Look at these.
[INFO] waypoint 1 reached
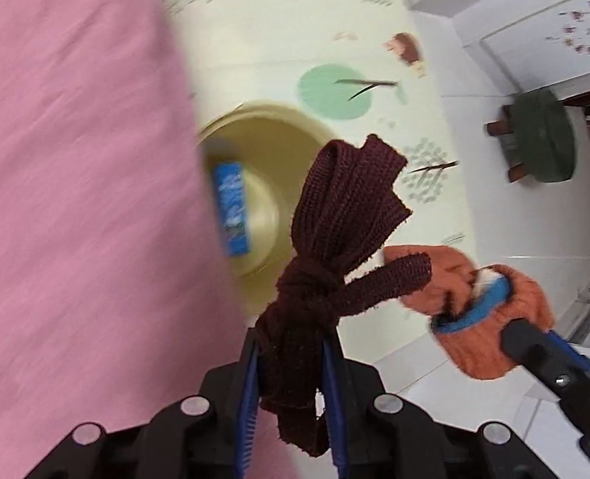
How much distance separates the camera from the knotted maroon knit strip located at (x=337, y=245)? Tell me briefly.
It's 0.109 metres away.
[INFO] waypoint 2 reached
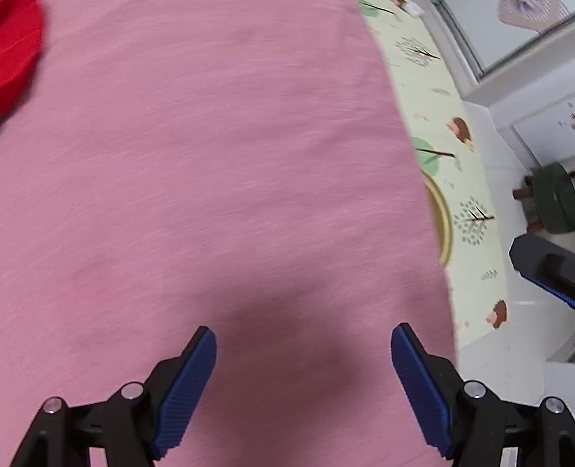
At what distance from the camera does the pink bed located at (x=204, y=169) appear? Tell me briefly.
It's about 0.216 metres away.
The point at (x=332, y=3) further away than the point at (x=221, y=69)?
yep
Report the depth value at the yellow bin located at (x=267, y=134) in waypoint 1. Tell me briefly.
0.553 metres from the camera.
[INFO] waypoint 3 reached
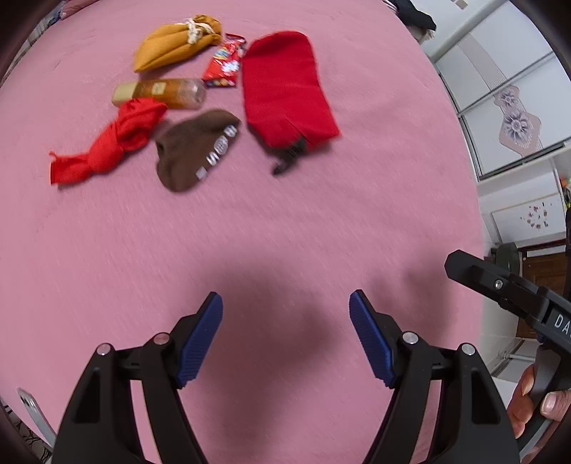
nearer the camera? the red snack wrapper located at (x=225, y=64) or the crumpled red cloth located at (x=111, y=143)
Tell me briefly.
The crumpled red cloth is nearer the lens.
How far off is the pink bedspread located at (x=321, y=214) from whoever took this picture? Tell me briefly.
The depth is 0.214 metres.
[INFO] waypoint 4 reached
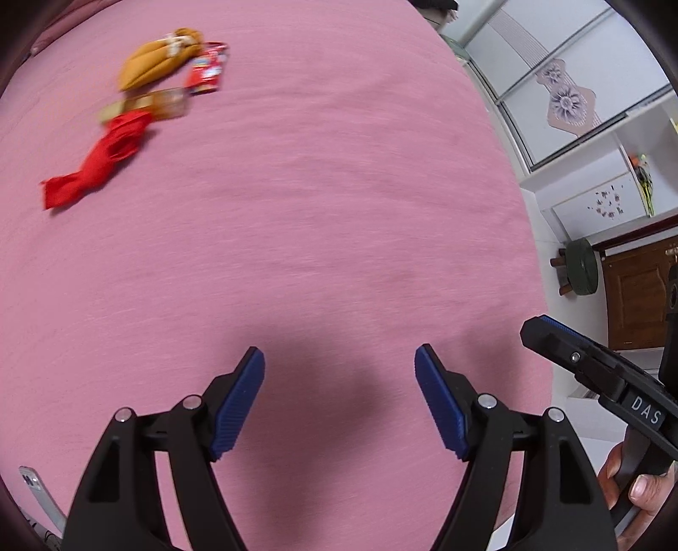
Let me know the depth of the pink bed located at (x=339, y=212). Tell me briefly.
I'd say 0.236 metres.
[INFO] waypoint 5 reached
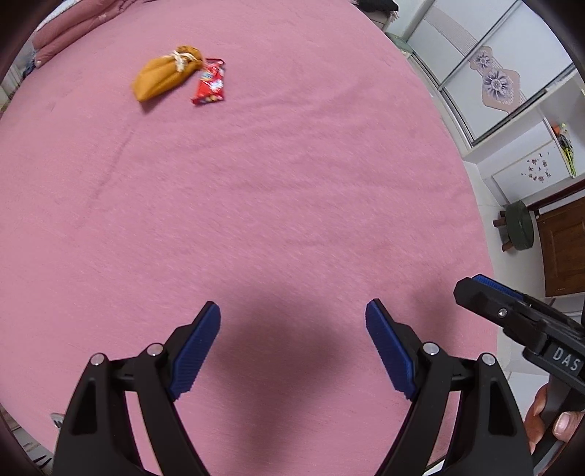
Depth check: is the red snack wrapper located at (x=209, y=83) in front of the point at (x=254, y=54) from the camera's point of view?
yep
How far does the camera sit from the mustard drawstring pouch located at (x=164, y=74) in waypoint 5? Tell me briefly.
Approximately 0.230 metres.
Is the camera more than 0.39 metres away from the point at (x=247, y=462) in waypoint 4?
nope
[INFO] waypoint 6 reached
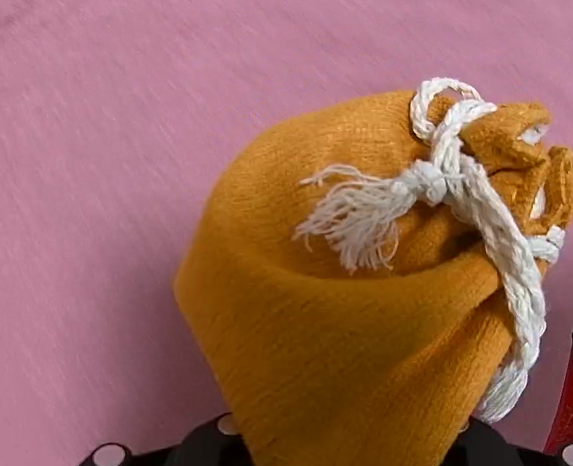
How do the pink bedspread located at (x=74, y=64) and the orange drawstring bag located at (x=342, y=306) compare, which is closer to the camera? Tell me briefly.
The nearer one is the orange drawstring bag.
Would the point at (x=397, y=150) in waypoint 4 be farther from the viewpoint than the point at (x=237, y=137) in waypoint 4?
yep
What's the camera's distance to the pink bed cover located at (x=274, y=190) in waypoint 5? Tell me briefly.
Around 0.260 metres.
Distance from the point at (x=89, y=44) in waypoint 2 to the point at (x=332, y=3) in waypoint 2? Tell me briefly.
About 0.279 metres apart.
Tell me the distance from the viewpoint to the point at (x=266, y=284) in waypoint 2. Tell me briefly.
I'd estimate 0.213 metres.
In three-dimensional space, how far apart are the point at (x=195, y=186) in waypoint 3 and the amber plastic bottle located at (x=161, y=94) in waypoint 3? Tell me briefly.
approx 0.122 metres
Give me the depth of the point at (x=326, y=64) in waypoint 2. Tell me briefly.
About 0.268 metres.
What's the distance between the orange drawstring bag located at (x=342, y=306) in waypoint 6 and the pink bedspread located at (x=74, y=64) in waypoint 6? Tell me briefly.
About 0.198 metres apart.
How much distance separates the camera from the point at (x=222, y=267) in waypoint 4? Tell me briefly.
Close to 0.201 metres.
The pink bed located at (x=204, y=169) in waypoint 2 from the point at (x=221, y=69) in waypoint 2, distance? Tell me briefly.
Around 0.099 metres, point to point.
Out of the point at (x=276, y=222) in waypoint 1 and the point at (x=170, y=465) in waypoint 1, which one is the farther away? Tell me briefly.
My answer is the point at (x=276, y=222) in waypoint 1.
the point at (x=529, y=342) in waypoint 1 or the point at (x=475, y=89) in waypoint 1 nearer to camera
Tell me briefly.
Pretty sure it's the point at (x=529, y=342) in waypoint 1.
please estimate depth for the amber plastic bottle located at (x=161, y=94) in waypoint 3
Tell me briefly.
Close to 0.172 metres.
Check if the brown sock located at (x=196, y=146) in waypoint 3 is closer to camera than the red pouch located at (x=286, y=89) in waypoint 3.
yep
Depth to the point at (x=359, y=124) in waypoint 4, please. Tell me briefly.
That's 0.262 metres.
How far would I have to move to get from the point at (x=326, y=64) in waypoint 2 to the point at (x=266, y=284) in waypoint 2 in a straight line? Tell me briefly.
Looks like 0.220 metres.
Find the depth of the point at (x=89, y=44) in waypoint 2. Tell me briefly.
Around 0.202 metres.
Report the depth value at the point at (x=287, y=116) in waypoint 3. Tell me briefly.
I'd estimate 0.189 metres.
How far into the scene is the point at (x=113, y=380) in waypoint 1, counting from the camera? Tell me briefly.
0.163 metres from the camera.
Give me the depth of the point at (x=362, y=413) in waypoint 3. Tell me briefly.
Somewhere near 0.192 metres.
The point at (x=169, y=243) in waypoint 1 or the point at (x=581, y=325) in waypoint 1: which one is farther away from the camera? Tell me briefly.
The point at (x=581, y=325) in waypoint 1 is the more distant one.
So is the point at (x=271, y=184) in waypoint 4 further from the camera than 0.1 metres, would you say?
yep
